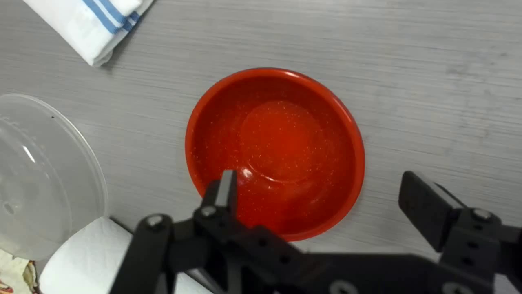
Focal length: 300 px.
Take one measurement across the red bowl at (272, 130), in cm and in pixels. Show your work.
Physical span: about 16.0 cm
Opposite edges: (200, 99), (354, 202)
Apparent span = sqrt((354 - 200)^2 + (202 - 99)^2) = 185 px
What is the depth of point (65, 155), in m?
0.403
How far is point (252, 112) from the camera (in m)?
0.309
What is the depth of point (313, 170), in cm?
30.8
